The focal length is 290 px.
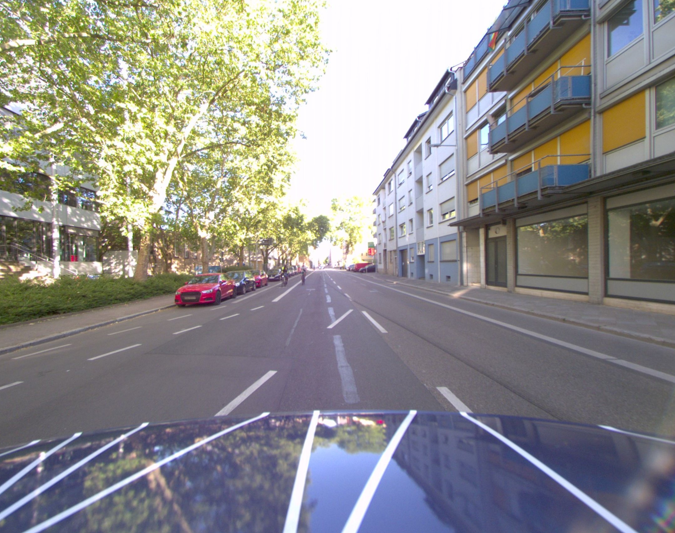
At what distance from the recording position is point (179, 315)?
1051cm

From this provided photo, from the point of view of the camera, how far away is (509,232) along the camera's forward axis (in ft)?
45.0

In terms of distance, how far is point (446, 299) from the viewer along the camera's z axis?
14.0 meters

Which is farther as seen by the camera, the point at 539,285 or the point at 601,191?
the point at 539,285

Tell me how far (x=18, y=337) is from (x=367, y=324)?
360 inches

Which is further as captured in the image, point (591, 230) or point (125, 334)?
point (591, 230)

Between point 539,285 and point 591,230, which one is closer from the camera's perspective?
point 591,230

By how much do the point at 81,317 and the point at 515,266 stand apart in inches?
693

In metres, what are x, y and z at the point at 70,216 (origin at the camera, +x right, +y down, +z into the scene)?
(-22.97, -4.28, 22.93)

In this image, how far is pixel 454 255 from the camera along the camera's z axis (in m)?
19.4

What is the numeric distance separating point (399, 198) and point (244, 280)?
21.0 metres

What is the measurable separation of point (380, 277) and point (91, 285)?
28544 millimetres

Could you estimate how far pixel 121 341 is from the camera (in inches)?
265

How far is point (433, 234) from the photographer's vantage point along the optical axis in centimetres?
2253

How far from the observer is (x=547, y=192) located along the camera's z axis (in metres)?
9.72

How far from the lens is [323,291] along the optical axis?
17898mm

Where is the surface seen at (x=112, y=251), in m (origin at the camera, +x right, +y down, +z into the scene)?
(-29.15, -1.89, 34.87)

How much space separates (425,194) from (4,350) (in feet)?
80.6

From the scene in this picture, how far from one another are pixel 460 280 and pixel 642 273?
740 cm

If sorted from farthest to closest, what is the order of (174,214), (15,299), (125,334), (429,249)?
(174,214)
(429,249)
(15,299)
(125,334)

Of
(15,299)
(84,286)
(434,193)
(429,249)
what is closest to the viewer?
(15,299)

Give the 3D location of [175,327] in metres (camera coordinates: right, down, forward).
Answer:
(-4.81, 1.81, 8.11)

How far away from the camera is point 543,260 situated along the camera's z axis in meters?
13.5
